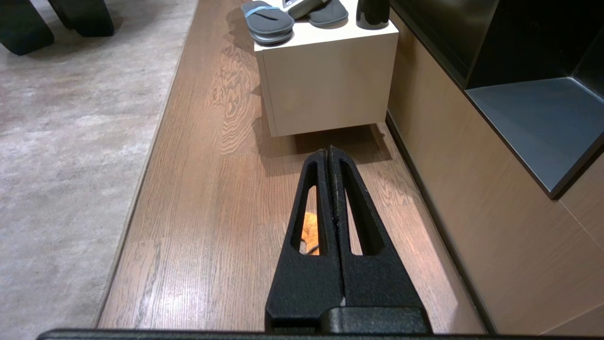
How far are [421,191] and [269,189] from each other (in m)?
0.470

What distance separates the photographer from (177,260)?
2.710 ft

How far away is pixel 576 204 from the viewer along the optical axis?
1.337ft

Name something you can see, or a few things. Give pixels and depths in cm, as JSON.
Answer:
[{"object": "orange cloth", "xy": [310, 232], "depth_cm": 81.1}]

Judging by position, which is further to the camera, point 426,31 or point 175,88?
point 175,88

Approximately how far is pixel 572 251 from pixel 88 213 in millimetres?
1190

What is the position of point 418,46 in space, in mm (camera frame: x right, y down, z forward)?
(324, -322, 811)

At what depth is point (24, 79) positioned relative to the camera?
158.6 centimetres

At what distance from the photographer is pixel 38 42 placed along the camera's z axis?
1.807m

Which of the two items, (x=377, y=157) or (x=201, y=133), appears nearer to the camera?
(x=377, y=157)

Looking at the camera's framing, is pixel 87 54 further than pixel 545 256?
Yes

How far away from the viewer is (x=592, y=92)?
58.7cm

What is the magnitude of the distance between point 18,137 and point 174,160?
736 mm

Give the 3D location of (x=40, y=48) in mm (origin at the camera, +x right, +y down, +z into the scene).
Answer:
(-1554, -704, 1824)

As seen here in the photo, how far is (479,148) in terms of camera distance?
2.029ft

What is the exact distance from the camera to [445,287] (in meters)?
0.722

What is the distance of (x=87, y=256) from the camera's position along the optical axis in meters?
0.849

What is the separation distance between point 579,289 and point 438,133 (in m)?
0.445
